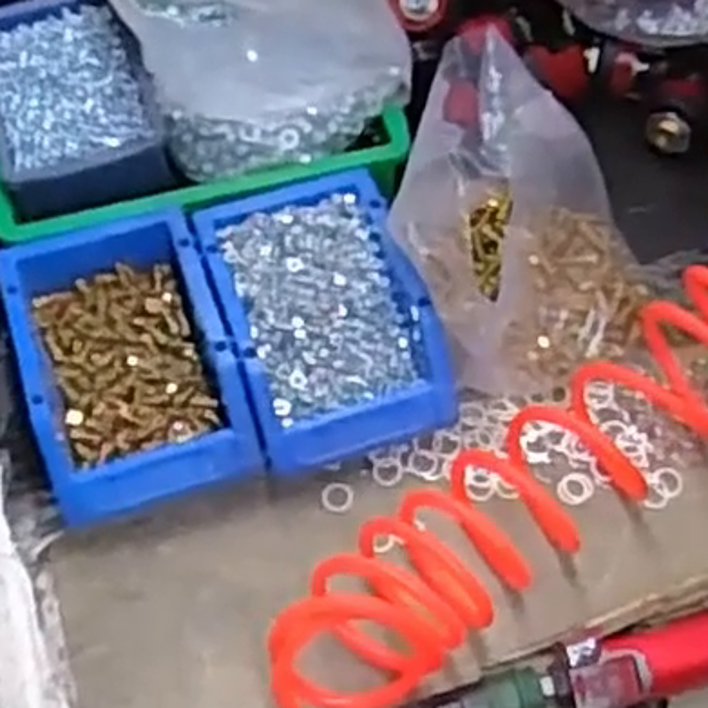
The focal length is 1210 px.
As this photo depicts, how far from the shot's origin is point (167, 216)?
68.4cm

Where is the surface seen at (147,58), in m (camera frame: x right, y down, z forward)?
(-0.124, -0.178, 0.735)

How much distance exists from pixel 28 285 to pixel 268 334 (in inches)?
5.57

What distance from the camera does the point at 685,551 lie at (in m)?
0.65

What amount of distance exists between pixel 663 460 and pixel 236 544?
0.24 m

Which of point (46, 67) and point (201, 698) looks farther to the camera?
point (46, 67)

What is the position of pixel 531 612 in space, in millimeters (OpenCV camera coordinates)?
(92, 134, 623)

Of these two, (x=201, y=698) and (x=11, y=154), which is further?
(x=11, y=154)

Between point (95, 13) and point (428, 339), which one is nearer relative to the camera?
point (428, 339)

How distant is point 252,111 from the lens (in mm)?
693

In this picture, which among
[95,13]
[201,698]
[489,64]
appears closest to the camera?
[201,698]

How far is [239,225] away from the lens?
2.252 ft

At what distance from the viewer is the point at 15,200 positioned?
27.23 inches

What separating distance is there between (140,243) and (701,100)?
0.37m

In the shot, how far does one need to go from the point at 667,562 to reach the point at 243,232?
29.6cm

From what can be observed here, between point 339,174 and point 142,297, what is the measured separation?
0.440 ft

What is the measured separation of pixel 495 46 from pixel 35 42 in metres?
0.29

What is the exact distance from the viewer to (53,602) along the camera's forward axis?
0.65m

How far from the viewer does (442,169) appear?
0.64m

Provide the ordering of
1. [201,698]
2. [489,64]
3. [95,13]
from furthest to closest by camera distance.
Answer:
[95,13]
[489,64]
[201,698]

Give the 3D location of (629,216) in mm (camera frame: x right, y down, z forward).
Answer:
(179, -90, 779)

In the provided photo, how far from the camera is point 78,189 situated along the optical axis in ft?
2.26

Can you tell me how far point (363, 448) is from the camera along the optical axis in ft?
2.15
